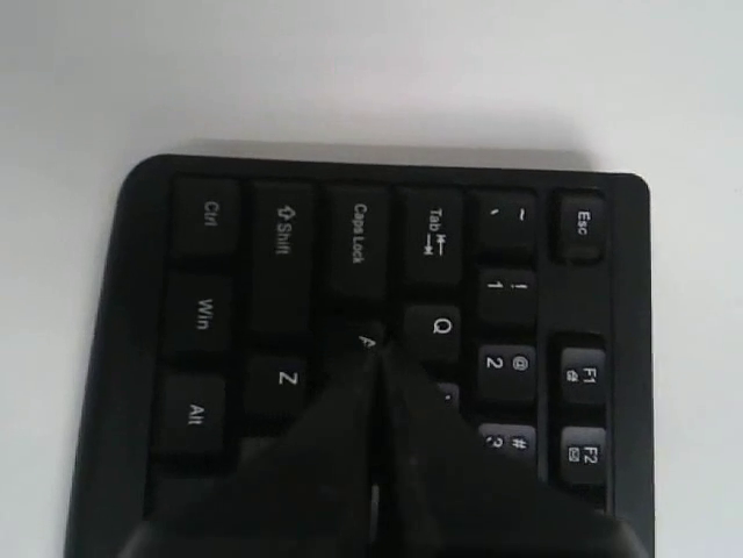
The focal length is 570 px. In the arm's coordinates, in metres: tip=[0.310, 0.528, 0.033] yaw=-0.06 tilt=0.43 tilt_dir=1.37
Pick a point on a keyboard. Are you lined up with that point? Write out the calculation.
Keyboard: pixel (506, 276)
Going straight down, the gripper lands at: (364, 386)
Offset right in the image ≈ 0.034 m
Offset up in the image ≈ 0.031 m
Image right, in the arm's axes = (cos(yaw), sin(yaw)) = (cos(-0.06), sin(-0.06)) = (0.998, -0.060)
Image up, in the arm's axes = (-sin(yaw), cos(yaw)) = (0.060, 0.998)
Move = offset right · image right + offset up · image up = 0.034 · (0.998, -0.060) + 0.031 · (0.060, 0.998) = (0.036, 0.029) m
New position = tip + move = (0.310, 0.528) + (0.036, 0.029) = (0.346, 0.557) m
Length of the move = √(0.036² + 0.029²) = 0.046 m
Lined up (within 0.02 m)? 0.046 ≥ 0.02, so no
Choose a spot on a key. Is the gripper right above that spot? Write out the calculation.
Key: pixel (282, 204)
Going straight down, the gripper lands at: (364, 386)
Offset right in the image ≈ -0.023 m
Offset up in the image ≈ 0.048 m
Image right, in the arm's axes = (cos(yaw), sin(yaw)) = (cos(-0.06), sin(-0.06)) = (0.998, -0.060)
Image up, in the arm's axes = (-sin(yaw), cos(yaw)) = (0.060, 0.998)
Move = offset right · image right + offset up · image up = -0.023 · (0.998, -0.060) + 0.048 · (0.060, 0.998) = (-0.020, 0.049) m
New position = tip + move = (0.310, 0.528) + (-0.020, 0.049) = (0.290, 0.577) m
Length of the move = √((-0.020)² + 0.049²) = 0.053 m
Lined up (within 0.02 m)? 0.053 ≥ 0.02, so no
